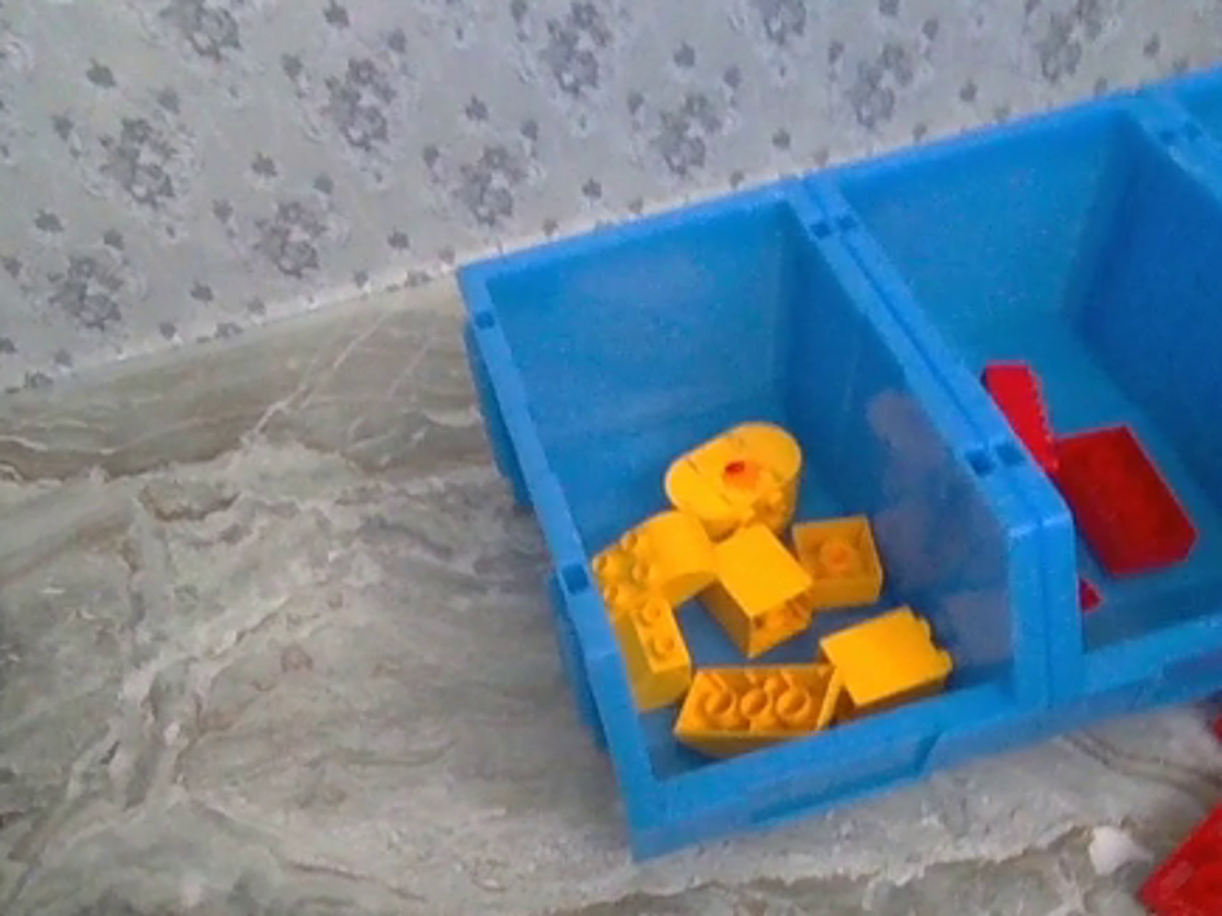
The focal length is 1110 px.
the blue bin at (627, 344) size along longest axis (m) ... 0.245
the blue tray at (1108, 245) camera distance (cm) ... 49.6
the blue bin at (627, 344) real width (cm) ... 15.0
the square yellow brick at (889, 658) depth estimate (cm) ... 42.0
